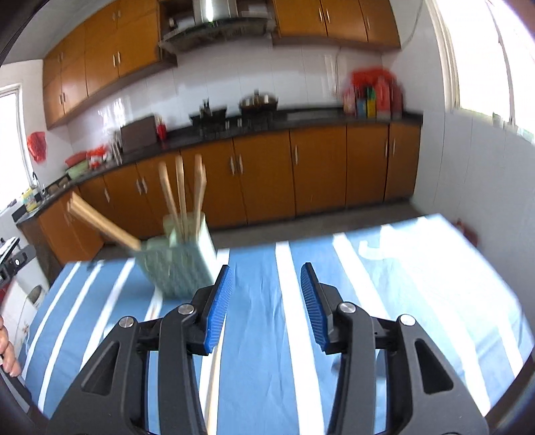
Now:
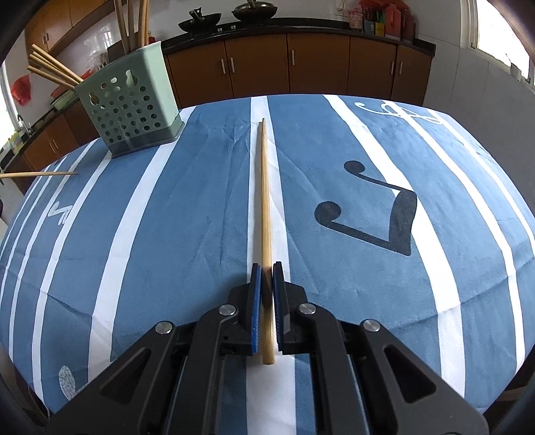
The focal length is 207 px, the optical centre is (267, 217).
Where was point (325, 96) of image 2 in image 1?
[334, 245]
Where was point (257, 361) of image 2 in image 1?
out of view
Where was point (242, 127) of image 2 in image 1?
[276, 292]
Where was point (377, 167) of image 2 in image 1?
hidden
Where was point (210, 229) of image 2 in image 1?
[272, 381]
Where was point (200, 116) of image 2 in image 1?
[237, 269]
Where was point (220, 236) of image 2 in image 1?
[279, 384]
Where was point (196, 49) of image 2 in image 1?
[207, 147]
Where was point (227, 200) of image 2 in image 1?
[279, 361]
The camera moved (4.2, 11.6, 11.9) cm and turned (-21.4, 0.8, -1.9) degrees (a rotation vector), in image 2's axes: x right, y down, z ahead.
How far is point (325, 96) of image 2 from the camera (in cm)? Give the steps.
In image 1: (334, 245)
Lens distortion: too large to triangulate
Depth by eye ~ 32.0 cm
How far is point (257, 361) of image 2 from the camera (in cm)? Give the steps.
In image 1: out of view, so can't triangulate
Depth by eye ~ 9.8 cm
